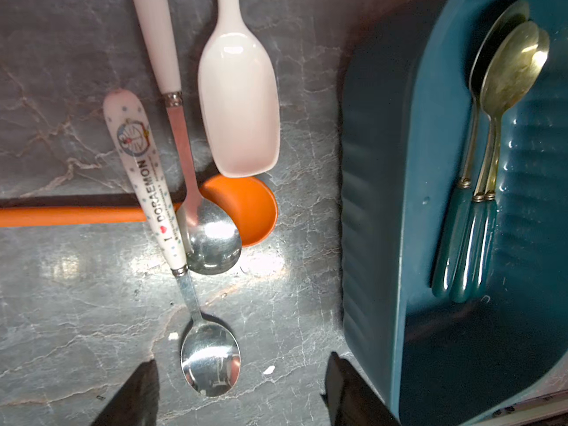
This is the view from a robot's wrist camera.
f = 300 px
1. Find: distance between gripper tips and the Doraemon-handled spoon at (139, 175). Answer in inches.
about 3.2 inches
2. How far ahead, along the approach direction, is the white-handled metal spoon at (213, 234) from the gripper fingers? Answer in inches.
about 2.7 inches
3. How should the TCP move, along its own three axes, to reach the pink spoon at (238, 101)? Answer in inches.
0.1 inches left, 2.6 inches up, 3.2 inches forward
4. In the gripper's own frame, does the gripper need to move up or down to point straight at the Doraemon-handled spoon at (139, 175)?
up
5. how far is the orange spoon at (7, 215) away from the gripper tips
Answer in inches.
about 4.8 inches
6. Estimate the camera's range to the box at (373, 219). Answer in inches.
about 5.7 inches
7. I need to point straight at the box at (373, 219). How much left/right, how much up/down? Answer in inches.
2.5 inches right, 0.7 inches up
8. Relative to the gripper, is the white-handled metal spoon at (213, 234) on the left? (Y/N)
Y
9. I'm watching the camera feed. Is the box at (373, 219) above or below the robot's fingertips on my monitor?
above
